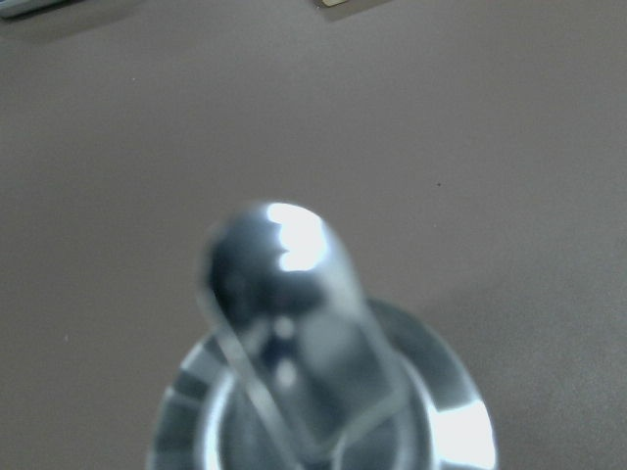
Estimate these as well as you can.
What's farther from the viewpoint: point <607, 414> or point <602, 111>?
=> point <602, 111>
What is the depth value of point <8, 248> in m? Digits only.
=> 0.277
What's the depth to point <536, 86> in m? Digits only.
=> 0.333
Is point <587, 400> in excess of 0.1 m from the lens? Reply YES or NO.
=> YES
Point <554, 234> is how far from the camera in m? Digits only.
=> 0.269
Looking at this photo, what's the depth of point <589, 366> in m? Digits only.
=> 0.229
